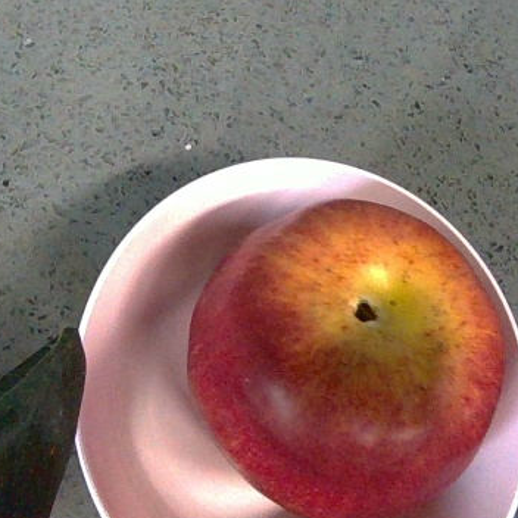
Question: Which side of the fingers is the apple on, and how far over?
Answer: 8 mm right.

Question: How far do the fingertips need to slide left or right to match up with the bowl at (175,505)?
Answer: 32 mm left.

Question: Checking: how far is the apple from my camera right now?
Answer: Approx. 119 mm.

